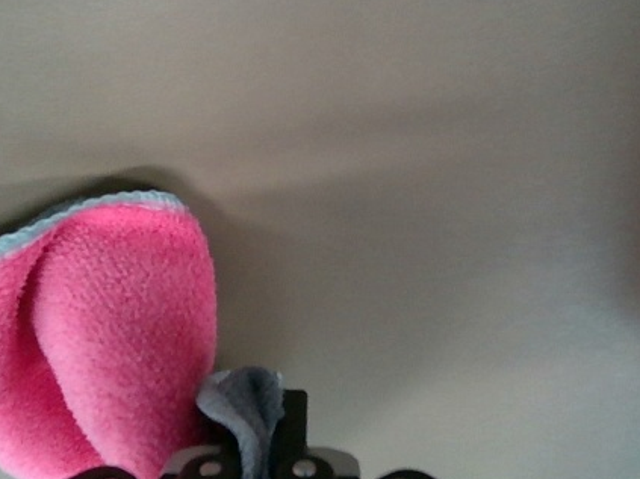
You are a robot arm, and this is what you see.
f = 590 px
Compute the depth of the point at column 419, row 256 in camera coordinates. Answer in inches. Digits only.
8.1
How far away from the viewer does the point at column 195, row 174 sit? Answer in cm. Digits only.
17.3
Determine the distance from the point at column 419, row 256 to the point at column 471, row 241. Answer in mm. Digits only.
18
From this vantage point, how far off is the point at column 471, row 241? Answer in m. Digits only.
0.204
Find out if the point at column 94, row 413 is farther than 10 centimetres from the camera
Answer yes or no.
yes
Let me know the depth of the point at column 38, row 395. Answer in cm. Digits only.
18.0
